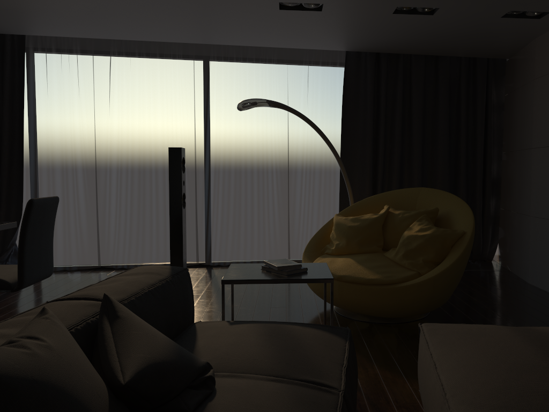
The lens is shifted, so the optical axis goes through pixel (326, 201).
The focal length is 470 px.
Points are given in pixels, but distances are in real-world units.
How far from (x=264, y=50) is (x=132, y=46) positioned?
148 centimetres

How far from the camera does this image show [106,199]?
5.41 m

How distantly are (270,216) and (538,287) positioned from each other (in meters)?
3.06

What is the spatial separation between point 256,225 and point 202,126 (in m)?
1.33

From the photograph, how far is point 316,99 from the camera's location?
5.81 meters

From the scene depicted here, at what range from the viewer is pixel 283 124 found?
5.72 meters

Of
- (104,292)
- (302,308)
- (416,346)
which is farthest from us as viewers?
(302,308)

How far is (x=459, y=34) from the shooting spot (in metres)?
4.63

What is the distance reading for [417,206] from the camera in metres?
4.23

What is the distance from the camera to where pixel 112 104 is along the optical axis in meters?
5.30

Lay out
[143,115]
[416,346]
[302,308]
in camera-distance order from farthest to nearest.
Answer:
[143,115]
[302,308]
[416,346]

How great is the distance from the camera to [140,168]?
17.9ft

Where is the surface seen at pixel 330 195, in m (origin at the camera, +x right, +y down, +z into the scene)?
(0.05, -0.07, 5.86)

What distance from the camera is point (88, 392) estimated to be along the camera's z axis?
111 centimetres

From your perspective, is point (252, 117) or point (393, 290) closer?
point (393, 290)

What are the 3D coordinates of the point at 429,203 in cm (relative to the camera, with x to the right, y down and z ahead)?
(90, 2, 414)

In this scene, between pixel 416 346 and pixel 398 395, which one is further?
pixel 416 346

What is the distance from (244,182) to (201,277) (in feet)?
4.15

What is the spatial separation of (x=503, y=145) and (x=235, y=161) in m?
3.29

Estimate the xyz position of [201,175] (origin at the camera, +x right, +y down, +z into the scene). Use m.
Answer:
(-1.48, -0.31, 5.59)

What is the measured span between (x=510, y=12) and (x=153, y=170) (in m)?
4.08

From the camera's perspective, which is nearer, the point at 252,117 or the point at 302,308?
the point at 302,308

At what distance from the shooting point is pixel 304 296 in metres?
4.33
